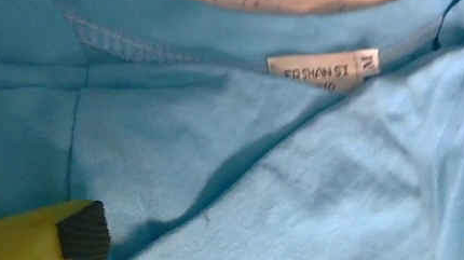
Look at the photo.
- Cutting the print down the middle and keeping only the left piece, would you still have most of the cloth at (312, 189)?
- no
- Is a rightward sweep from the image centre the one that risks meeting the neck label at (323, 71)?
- yes
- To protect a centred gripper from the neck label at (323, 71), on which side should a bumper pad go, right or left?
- right
